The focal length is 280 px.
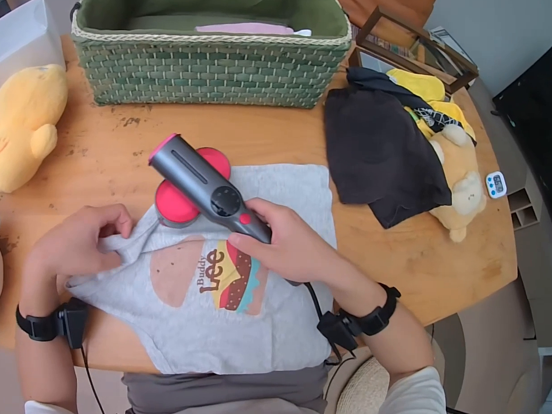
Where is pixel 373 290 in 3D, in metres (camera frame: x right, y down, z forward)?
(0.122, 0.099, 0.310)

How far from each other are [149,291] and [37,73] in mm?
392

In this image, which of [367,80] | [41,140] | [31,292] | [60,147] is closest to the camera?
[31,292]

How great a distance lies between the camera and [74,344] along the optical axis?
0.258 m

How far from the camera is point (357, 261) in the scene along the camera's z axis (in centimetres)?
42.2

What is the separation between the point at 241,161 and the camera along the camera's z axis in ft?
1.367

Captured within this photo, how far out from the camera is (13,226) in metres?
0.292

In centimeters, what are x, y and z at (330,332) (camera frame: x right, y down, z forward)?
(7.5, 16.0, 32.5)

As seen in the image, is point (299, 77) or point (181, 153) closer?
point (181, 153)

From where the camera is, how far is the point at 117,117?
38.8 centimetres

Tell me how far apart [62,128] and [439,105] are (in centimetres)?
77.2

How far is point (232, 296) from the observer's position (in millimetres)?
360

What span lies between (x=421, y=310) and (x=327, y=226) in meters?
0.263

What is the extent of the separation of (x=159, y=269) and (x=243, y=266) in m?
0.116

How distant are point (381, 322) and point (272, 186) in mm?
251

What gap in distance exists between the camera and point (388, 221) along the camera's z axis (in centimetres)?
45.5

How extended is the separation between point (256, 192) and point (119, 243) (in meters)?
0.211

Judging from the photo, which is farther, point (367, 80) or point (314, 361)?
point (367, 80)

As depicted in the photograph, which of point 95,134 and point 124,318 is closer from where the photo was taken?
point 124,318

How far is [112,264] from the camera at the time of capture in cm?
29.0

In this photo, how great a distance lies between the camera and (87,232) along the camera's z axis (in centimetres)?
26.1

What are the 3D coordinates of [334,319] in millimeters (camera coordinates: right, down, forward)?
(77, 139, 322)

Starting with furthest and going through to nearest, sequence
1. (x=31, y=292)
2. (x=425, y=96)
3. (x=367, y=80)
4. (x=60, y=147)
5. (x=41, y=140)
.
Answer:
(x=425, y=96) > (x=367, y=80) > (x=60, y=147) > (x=41, y=140) > (x=31, y=292)
